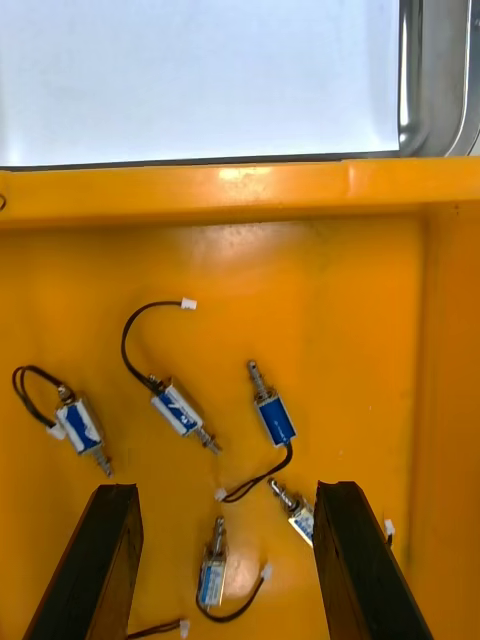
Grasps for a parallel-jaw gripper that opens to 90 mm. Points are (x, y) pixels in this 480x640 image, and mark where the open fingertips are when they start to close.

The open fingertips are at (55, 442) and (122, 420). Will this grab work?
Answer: Yes

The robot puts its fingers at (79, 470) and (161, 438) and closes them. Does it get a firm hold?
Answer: No

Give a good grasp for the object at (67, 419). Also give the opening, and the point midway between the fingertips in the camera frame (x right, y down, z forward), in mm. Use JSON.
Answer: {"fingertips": [[58, 445], [122, 422]], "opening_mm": 38, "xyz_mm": [-79, 69, 220]}

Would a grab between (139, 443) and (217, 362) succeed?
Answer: Yes

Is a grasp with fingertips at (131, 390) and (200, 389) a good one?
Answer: No

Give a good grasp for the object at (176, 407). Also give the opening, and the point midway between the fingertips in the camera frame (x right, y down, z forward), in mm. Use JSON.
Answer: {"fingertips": [[160, 432], [210, 390]], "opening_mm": 37, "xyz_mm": [-25, 57, 223]}

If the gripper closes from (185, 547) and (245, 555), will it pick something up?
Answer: Yes

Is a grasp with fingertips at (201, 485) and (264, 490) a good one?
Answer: No

